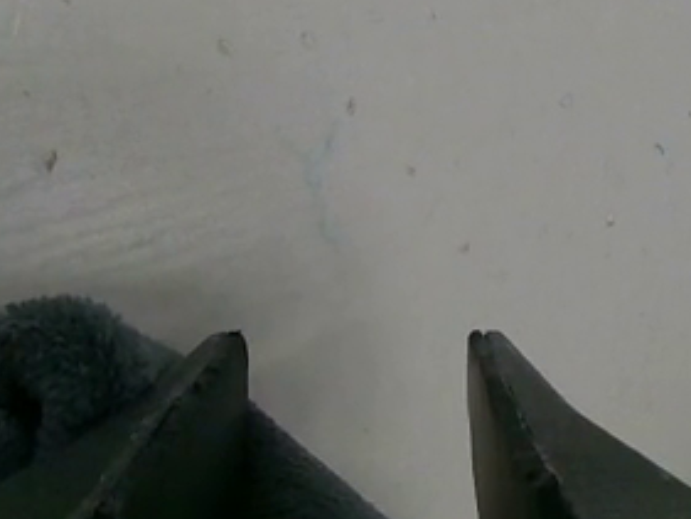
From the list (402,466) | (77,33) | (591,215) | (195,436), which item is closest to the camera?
(195,436)

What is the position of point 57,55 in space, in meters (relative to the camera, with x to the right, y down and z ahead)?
(-0.042, -0.030, 0.141)

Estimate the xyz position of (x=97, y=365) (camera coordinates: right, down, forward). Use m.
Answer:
(-0.035, 0.015, 0.138)

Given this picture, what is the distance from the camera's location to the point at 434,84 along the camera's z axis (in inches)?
7.67

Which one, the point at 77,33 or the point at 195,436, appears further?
the point at 77,33

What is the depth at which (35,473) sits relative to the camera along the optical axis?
0.313 feet

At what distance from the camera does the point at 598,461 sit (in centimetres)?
9.5

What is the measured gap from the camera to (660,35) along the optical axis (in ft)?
0.833

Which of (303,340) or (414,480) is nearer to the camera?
(303,340)

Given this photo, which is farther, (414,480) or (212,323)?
(414,480)

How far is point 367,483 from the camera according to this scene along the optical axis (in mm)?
191

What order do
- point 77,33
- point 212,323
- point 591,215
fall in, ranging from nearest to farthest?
point 77,33, point 212,323, point 591,215

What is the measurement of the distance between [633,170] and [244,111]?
127 millimetres

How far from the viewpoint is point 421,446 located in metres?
0.201

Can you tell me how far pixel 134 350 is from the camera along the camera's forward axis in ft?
0.472

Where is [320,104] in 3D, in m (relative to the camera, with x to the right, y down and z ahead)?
(-0.004, -0.028, 0.175)

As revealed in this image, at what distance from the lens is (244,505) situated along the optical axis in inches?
5.92

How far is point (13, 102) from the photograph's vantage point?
0.137 m

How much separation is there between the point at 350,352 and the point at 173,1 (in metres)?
0.073

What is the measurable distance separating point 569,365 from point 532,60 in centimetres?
7.5

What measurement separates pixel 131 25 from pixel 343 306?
0.065 m

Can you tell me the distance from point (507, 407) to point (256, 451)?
56 mm
